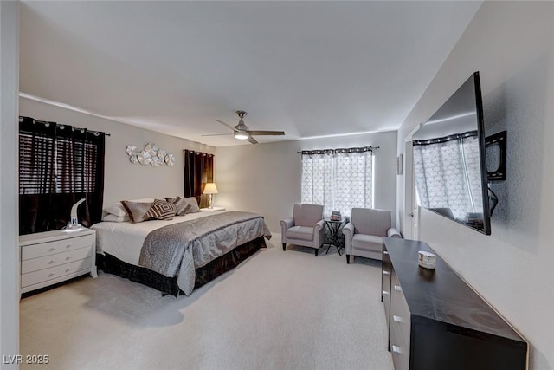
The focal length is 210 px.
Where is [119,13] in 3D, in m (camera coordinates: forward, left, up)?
(1.30, 0.99, 1.08)

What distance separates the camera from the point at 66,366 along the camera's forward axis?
1.53m

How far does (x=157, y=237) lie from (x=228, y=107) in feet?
6.35

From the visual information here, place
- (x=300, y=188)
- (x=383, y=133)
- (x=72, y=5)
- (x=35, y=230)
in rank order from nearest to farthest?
1. (x=72, y=5)
2. (x=35, y=230)
3. (x=383, y=133)
4. (x=300, y=188)

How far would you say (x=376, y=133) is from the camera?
4.17 m

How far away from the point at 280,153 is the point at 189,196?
2.42 m

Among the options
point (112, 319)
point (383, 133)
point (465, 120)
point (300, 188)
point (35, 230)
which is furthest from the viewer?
point (300, 188)

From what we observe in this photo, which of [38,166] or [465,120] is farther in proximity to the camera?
[38,166]

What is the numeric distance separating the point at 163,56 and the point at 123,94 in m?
1.14

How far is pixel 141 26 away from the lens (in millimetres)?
1401

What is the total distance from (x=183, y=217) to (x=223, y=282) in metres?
1.52

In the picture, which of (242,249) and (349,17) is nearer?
(349,17)

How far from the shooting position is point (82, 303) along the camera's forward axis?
2.28 metres

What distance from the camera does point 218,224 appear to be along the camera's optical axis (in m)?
3.13

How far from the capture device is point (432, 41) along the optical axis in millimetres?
1505

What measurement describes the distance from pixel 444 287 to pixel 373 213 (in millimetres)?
2759

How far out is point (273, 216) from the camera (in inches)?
208

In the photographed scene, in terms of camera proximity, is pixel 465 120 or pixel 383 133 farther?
pixel 383 133

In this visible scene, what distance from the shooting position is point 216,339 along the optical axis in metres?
1.81

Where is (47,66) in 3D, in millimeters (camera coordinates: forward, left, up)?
(1884, 2093, 1080)

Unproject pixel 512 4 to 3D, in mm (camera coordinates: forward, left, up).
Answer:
(952, -1085, 828)

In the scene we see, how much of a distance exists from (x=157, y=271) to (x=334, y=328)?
2.03 m

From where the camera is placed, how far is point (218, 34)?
1460mm
